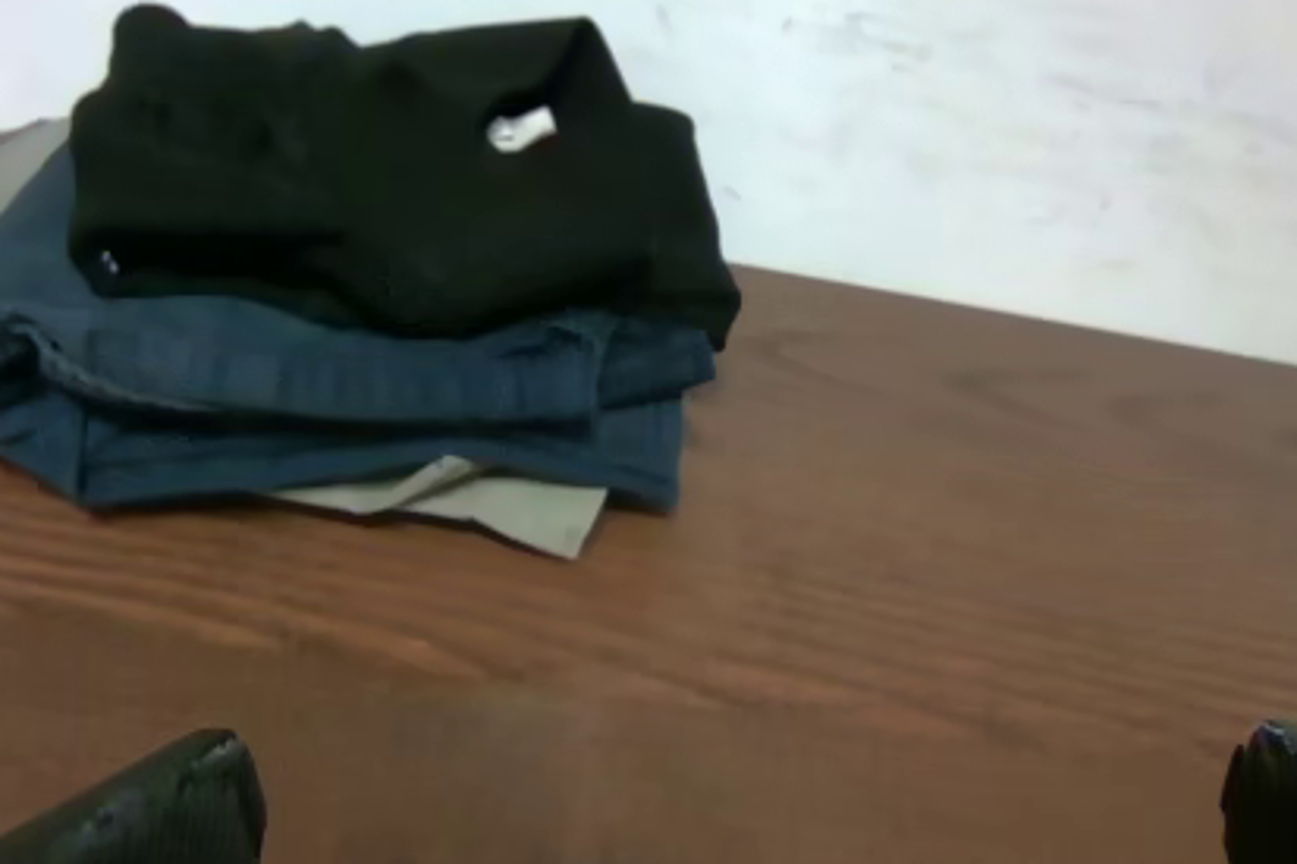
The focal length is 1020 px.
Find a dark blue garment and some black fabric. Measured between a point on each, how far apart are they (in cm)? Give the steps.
Dark blue garment: at (171, 397), depth ≈ 30.9 cm
Black fabric: at (296, 183), depth ≈ 35.1 cm
Gap in the image plane ≈ 7.7 cm
Depth gap = 35.1 − 30.9 = 4.2 cm
Total distance = √(gap in the image plane² + depth gap²) = √(7.7² + 4.2²) = 8.8 cm
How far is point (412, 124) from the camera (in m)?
0.38
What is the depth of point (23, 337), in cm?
30.6
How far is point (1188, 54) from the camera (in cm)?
55.0
